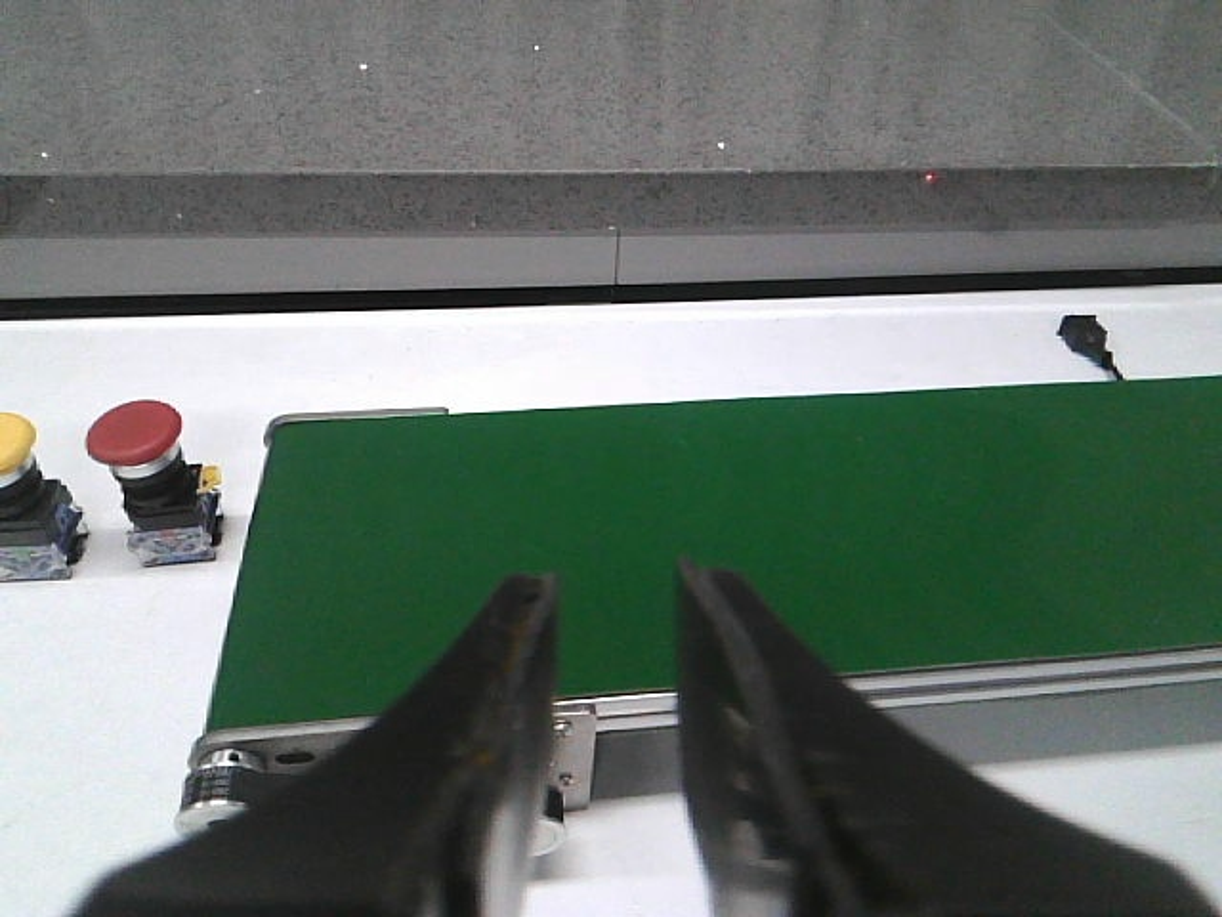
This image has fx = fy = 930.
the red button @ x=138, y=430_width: 38 millimeters.
